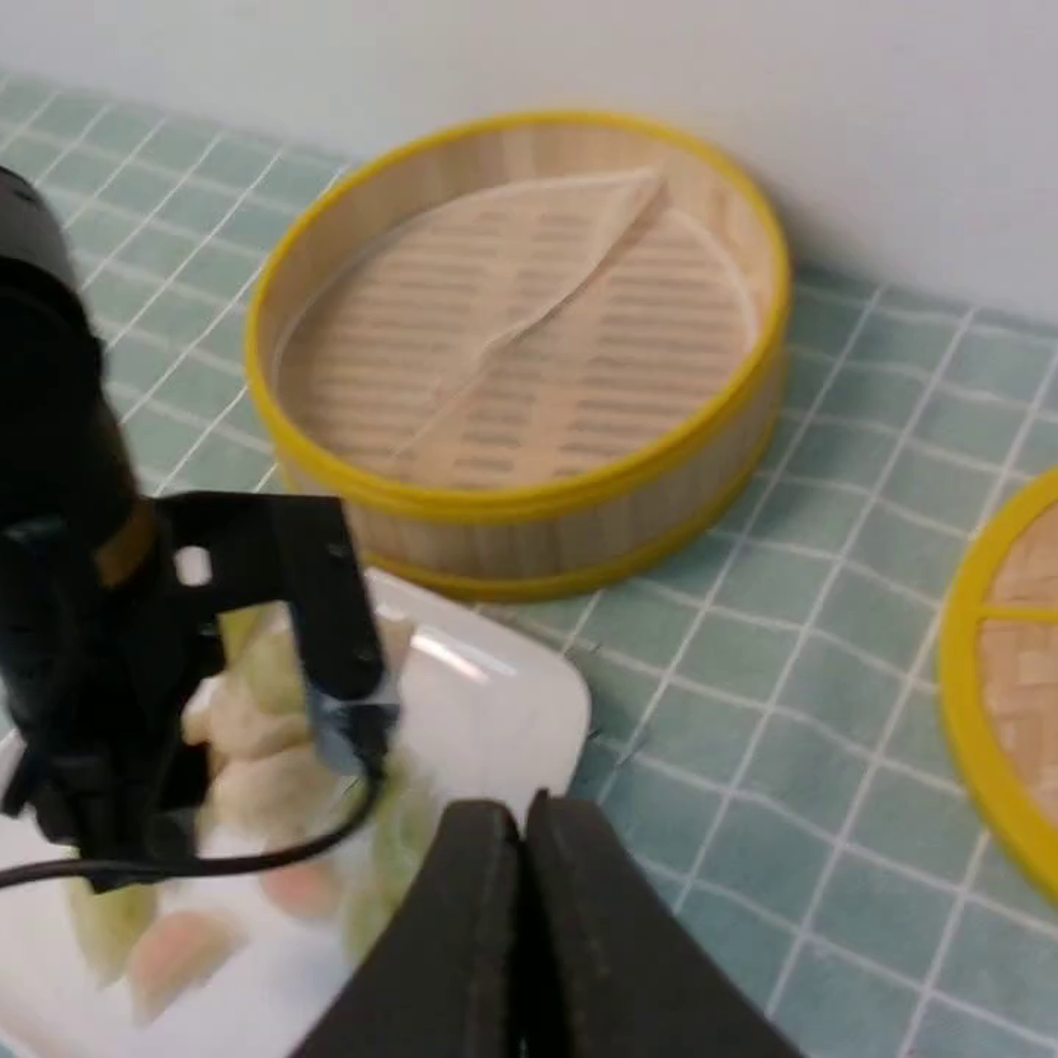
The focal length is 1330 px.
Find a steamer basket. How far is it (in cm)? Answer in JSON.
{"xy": [515, 357], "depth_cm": 66.6}
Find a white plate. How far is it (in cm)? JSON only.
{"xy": [495, 700], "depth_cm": 57.7}
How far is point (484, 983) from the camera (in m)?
0.085
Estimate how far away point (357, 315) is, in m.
0.700
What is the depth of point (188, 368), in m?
0.742
